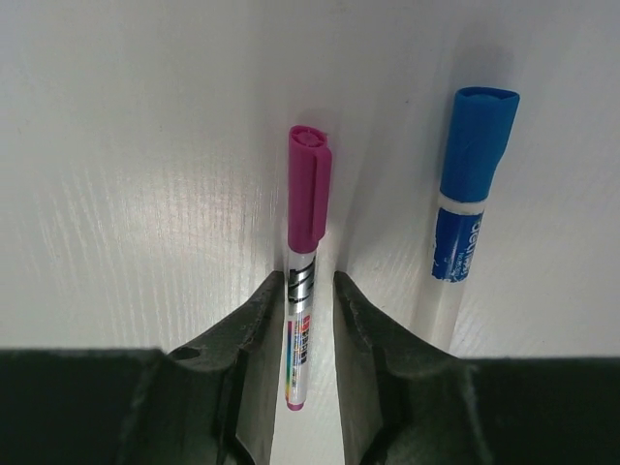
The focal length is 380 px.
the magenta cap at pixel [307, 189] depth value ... 11.8 cm
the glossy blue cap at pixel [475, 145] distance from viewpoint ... 11.0 cm
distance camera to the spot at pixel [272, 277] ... 13.2 cm
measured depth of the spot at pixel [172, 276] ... 15.1 cm
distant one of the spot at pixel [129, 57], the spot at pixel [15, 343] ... the spot at pixel [15, 343]
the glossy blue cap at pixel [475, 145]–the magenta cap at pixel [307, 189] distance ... 5.1 cm
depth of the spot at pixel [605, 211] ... 13.5 cm
